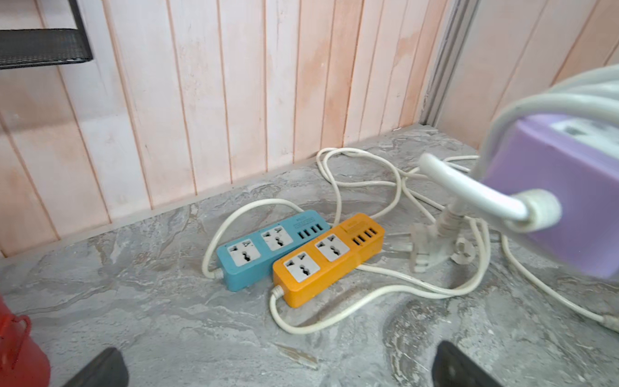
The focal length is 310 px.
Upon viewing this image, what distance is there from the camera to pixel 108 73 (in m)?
0.368

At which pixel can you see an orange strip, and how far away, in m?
(328, 258), 0.391 m

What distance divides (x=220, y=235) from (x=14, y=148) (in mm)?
274

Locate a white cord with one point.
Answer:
(610, 93)

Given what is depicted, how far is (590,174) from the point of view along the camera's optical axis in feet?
0.346

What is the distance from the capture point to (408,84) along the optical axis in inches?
29.28

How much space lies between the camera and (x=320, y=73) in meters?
0.575

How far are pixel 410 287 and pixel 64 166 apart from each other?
48.0 cm

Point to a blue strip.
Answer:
(266,244)

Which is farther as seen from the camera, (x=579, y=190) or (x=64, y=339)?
(x=64, y=339)

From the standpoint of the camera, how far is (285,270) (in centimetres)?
37.5

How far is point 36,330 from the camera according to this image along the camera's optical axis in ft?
1.028

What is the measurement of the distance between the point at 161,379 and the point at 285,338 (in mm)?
130

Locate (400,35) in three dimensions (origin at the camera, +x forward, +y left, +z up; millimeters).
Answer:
(650, -184, 307)

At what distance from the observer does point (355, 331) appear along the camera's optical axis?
1.197ft

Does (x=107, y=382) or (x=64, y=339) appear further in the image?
(x=64, y=339)

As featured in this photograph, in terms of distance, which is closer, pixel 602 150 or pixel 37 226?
pixel 602 150

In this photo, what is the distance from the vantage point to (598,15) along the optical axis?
560mm

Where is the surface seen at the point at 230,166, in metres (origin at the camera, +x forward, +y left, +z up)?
(0.557, 0.149, 0.047)

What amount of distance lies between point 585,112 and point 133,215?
52.7 cm
